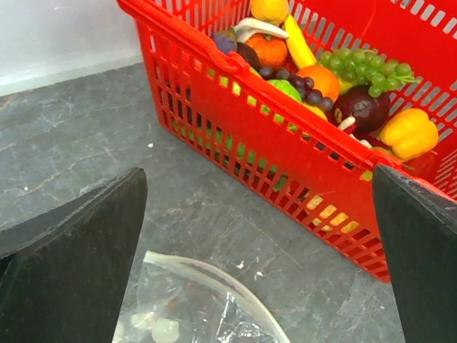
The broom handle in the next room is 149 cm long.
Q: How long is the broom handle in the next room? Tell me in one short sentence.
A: The broom handle is 149 cm long.
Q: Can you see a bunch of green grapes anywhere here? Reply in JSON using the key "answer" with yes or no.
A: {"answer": "yes"}
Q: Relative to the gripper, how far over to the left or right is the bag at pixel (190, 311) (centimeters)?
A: 7.9 left
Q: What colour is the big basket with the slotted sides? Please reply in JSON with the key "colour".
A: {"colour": "red"}
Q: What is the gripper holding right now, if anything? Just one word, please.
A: Nothing
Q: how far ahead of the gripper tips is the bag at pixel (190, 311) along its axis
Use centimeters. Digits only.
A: 3.7
